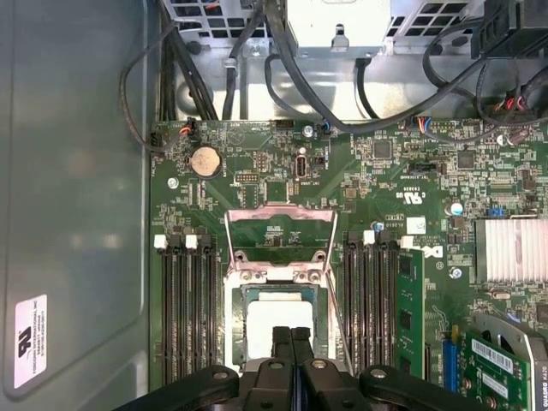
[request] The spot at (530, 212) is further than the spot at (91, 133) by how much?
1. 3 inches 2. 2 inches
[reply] 1
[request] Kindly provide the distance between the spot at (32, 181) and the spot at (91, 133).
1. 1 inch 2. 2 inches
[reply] 2
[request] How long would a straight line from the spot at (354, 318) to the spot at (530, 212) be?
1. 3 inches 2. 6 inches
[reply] 2
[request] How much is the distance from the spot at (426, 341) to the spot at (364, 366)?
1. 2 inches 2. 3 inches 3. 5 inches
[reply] 1
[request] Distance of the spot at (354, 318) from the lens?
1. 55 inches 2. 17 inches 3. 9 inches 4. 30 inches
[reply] 3
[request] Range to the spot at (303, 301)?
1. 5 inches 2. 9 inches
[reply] 2
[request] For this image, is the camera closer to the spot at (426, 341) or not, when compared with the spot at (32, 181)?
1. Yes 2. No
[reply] 2
